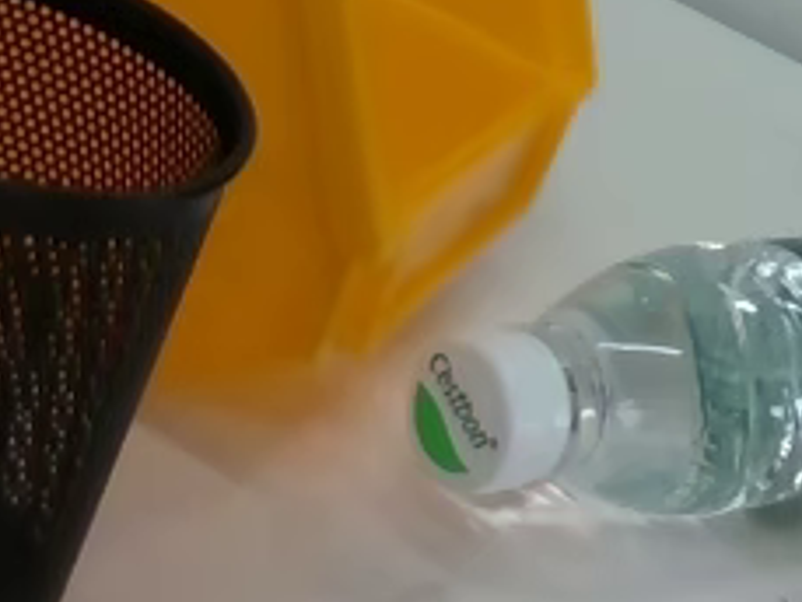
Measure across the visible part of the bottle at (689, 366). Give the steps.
Real size ≈ 6.0 cm
Edge pixels: (682, 247), (700, 520)
Size in the image = √((700 - 682)² + (520 - 247)²) = 274 px
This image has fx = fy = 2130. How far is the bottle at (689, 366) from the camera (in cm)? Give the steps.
Depth = focal length × real size / size in the image = 2130 × 6.0 / 274 = 46.6 cm
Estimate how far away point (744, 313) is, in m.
0.467
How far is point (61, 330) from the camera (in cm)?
30.1
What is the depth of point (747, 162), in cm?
69.8
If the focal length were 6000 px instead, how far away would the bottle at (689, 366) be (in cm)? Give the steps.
Depth = focal length × real size / size in the image = 6000 × 6.0 / 274 = 131.4 cm
